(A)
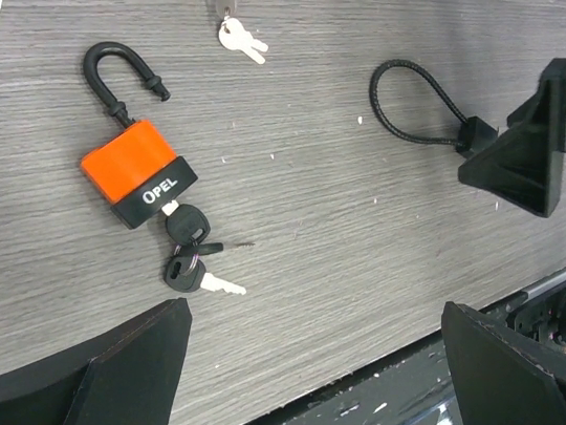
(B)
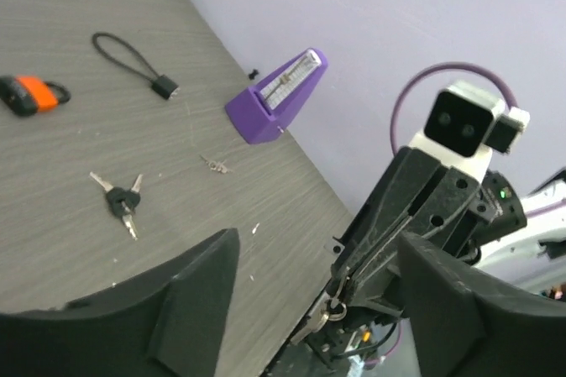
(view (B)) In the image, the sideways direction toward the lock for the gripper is left.
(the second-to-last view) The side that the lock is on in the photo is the left.
